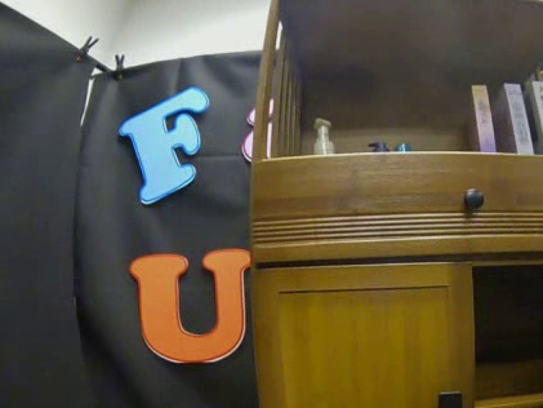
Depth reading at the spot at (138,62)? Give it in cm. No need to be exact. 127 centimeters.
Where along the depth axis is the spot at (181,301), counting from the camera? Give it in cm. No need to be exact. 96 centimeters.
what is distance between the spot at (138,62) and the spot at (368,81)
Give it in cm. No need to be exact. 79 centimeters.
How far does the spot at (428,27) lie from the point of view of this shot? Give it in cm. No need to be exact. 69 centimeters.
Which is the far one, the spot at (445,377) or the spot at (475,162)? The spot at (475,162).
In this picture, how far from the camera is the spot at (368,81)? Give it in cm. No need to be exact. 91 centimeters.
